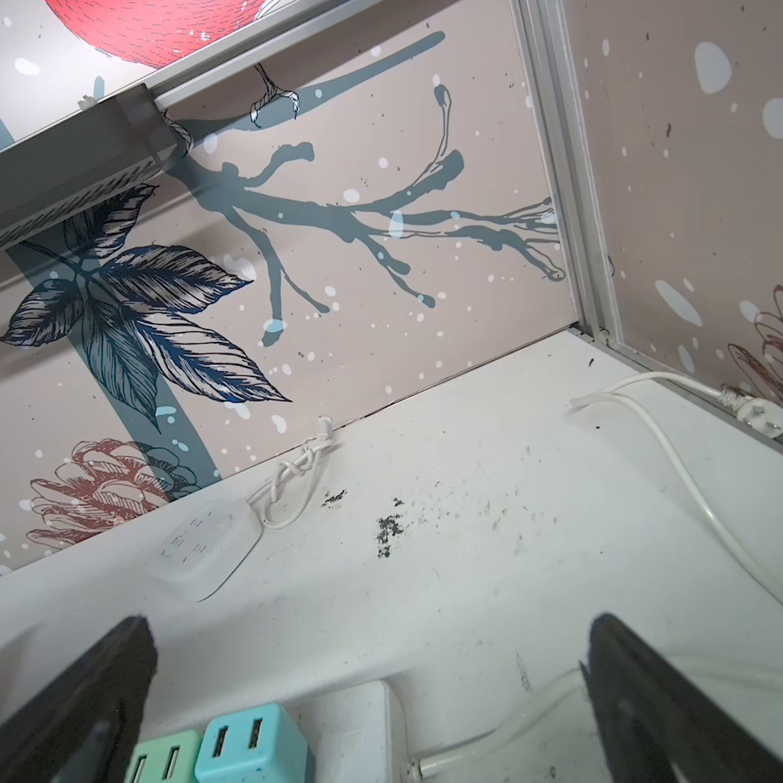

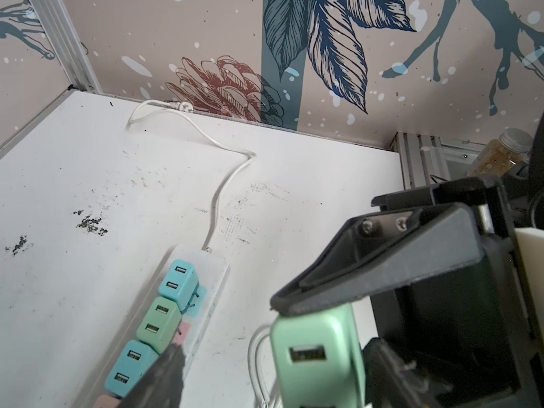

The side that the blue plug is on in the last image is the left.
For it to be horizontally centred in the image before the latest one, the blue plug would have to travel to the right.
